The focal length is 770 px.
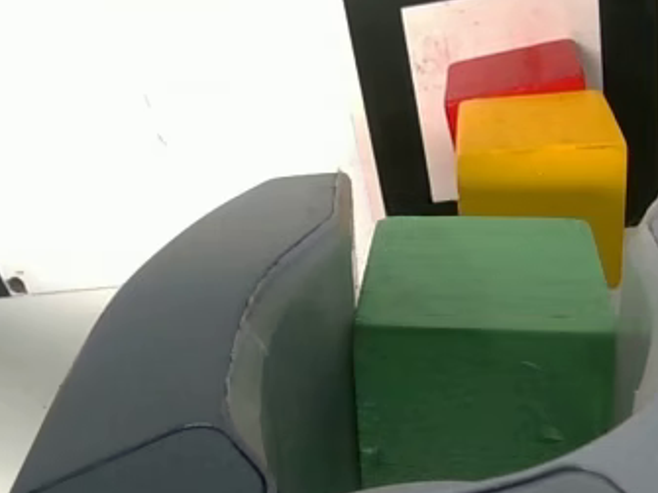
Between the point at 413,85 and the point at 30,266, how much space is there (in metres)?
0.178

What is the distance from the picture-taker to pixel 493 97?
217 mm

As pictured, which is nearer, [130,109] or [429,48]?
[429,48]

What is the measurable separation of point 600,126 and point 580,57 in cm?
6.6

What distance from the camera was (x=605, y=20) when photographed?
0.783 feet

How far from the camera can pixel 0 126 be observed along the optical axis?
0.294 metres

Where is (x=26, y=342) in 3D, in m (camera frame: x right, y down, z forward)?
(-0.135, 0.043, 0.346)

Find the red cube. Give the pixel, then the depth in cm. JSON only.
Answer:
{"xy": [511, 79], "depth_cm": 22.4}

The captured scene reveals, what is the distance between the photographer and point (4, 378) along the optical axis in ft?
1.178

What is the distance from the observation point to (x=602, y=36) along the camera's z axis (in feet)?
0.792

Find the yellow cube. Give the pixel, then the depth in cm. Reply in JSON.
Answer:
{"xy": [541, 167], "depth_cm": 18.4}

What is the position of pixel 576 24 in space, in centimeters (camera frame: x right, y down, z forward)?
(7.8, -7.0, 24.1)

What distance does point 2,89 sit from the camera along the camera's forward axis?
0.286 metres

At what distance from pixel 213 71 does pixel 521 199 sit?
0.129 m

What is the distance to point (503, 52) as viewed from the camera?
0.812 feet

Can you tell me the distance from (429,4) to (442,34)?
0.010 meters

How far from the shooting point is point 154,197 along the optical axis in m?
0.298

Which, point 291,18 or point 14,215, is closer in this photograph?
point 291,18

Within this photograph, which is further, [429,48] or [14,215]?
[14,215]

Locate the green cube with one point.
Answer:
(484, 348)
